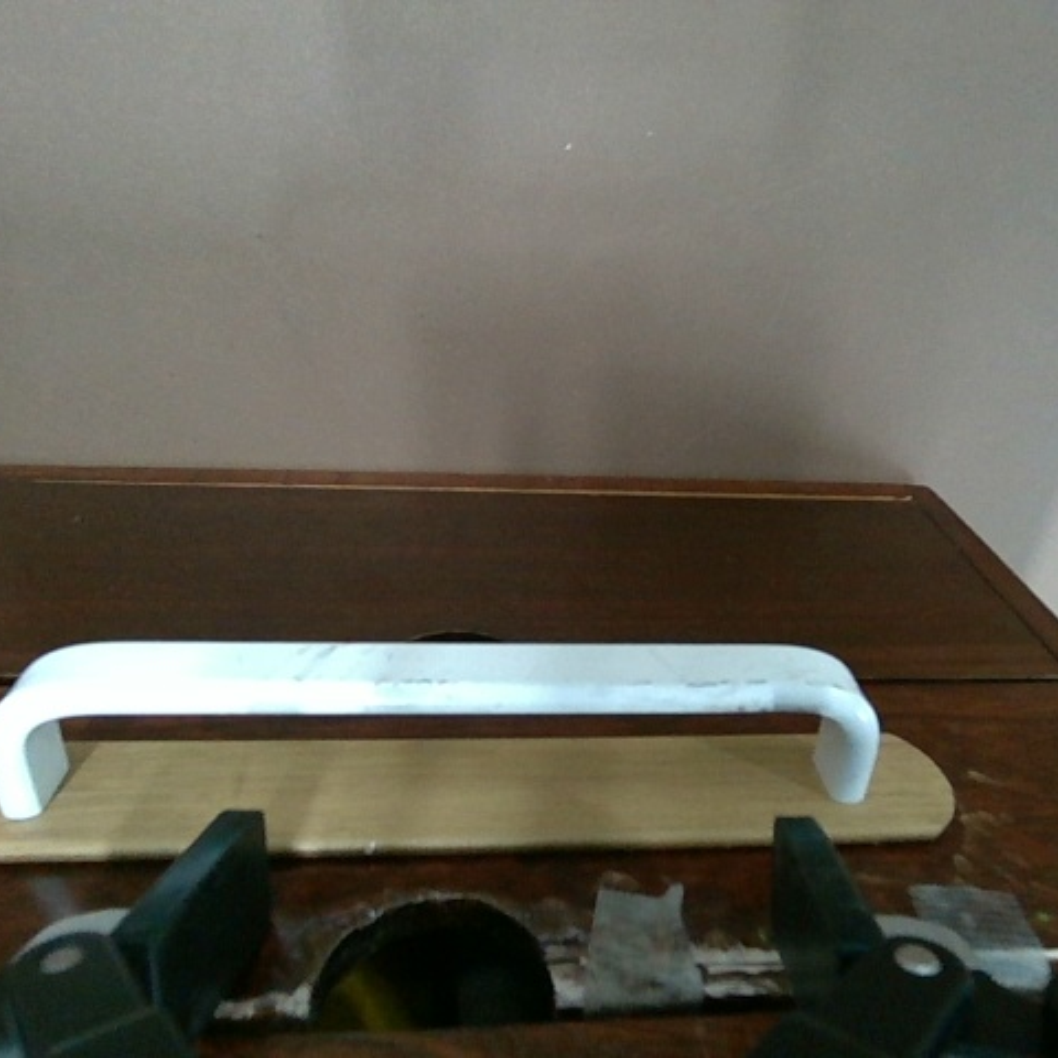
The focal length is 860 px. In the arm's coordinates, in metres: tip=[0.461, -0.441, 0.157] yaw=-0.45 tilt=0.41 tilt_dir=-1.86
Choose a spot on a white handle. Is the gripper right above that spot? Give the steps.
White handle: pixel (428, 677)
Where the gripper would land: (522, 861)
Offset right in the picture ≈ -0.015 m
Offset up in the picture ≈ 0.040 m
Picture right, in the arm's axes = (cos(yaw), sin(yaw)) = (cos(-0.45), sin(-0.45)) = (0.900, -0.435)
Picture up, in the arm's axes = (-sin(yaw), cos(yaw)) = (0.435, 0.900)
Move = offset right × picture right + offset up × picture up = -0.015 × (0.900, -0.435) + 0.040 × (0.435, 0.900) = (0.004, 0.043) m
New position = tip + move = (0.461, -0.441) + (0.004, 0.043) = (0.465, -0.398) m
Distance to move = √(0.004² + 0.043²) = 0.043 m
Lined up (within 0.02 m)? 0.043 ≥ 0.02, so no
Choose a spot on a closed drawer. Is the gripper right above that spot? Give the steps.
Closed drawer: pixel (415, 576)
Where the gripper would land: (522, 861)
Offset right in the picture ≈ -0.029 m
Offset up in the picture ≈ 0.005 m
Picture right, in the arm's axes = (cos(yaw), sin(yaw)) = (cos(-0.45), sin(-0.45)) = (0.900, -0.435)
Picture up, in the arm's axes = (-sin(yaw), cos(yaw)) = (0.435, 0.900)
Move = offset right × picture right + offset up × picture up = -0.029 × (0.900, -0.435) + 0.005 × (0.435, 0.900) = (-0.024, 0.017) m
New position = tip + move = (0.461, -0.441) + (-0.024, 0.017) = (0.437, -0.424) m
Distance to move = √((-0.024)² + 0.017²) = 0.029 m
Lined up (within 0.02 m)? 0.029 ≥ 0.02, so no
